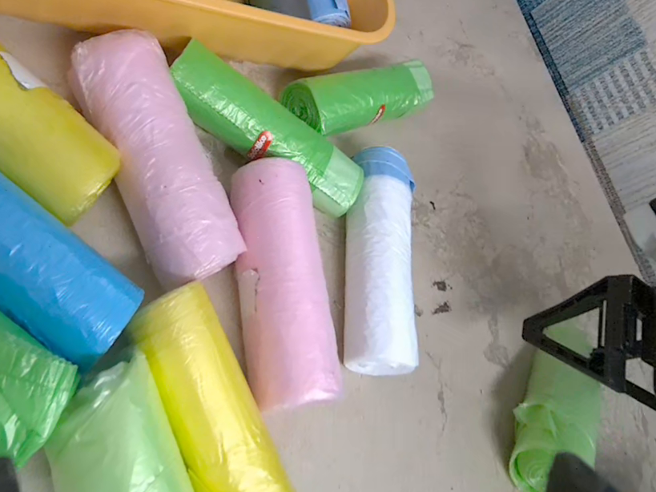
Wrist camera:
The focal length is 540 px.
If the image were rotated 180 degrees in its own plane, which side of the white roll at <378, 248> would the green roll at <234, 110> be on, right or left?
Right.

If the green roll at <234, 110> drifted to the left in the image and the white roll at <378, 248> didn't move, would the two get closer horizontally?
No.

